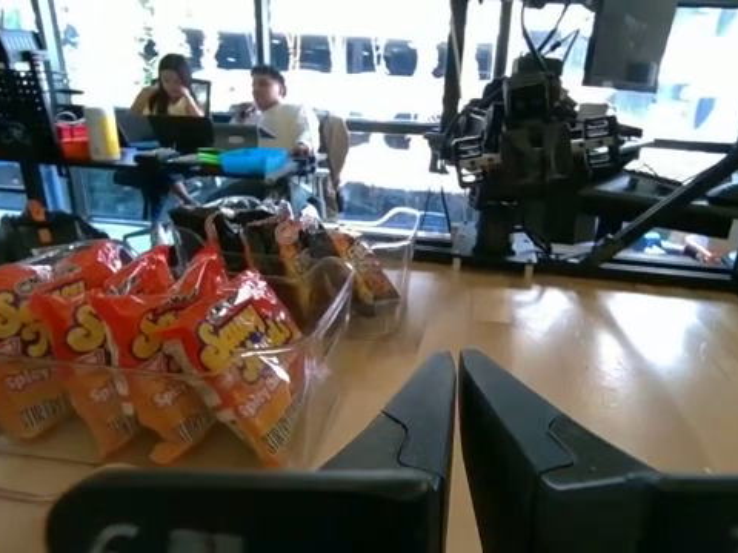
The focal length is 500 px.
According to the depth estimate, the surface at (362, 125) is two hundred ninety-one centimetres from the camera.
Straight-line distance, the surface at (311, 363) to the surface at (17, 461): twenty centimetres.
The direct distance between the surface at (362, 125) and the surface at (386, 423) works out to two hundred ninety-seven centimetres.
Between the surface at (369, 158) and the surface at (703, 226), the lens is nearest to the surface at (703, 226).
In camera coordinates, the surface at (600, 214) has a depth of ninety-nine centimetres.
